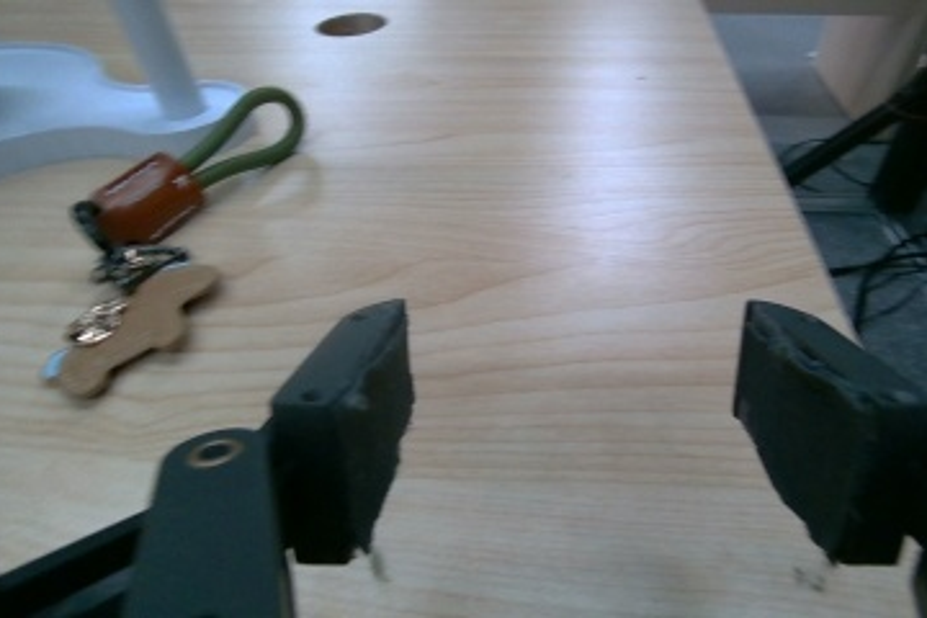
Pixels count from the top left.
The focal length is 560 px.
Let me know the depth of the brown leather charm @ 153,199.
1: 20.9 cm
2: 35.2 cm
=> 1
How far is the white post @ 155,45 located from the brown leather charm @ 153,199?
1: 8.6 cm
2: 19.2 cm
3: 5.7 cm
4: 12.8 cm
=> 1
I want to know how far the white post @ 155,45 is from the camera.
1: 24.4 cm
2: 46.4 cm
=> 1
